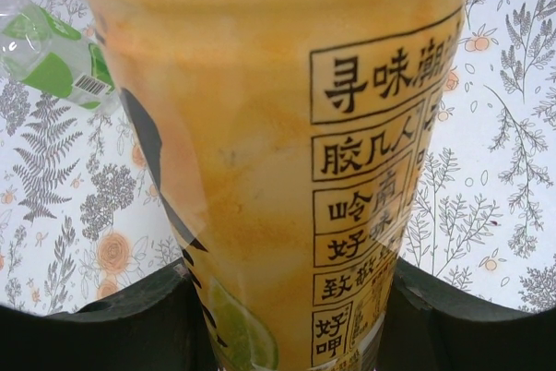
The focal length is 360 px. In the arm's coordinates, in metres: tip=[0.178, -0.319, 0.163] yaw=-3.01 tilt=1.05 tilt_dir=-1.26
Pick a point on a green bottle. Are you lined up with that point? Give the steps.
Green bottle: at (47, 49)
Where the gripper would land, going straight down: (353, 243)
Error right in the picture: about -0.226 m
Error up in the picture: about 0.155 m
Picture right, in the arm's axes = (cos(yaw), sin(yaw)) = (cos(-3.01), sin(-3.01)) = (-0.991, -0.131)
Picture up, in the arm's axes = (-sin(yaw), cos(yaw)) = (0.131, -0.991)
Move = error right * picture right + error up * picture up = -0.226 * (-0.991, -0.131) + 0.155 * (0.131, -0.991) = (0.244, -0.124) m
Target = tip + move = (0.178, -0.319) + (0.244, -0.124) = (0.422, -0.443) m
Length of the move = sqrt(0.244^2 + (-0.124)^2) = 0.274 m
Lined up (within 0.02 m)? 0.274 >= 0.02, so no
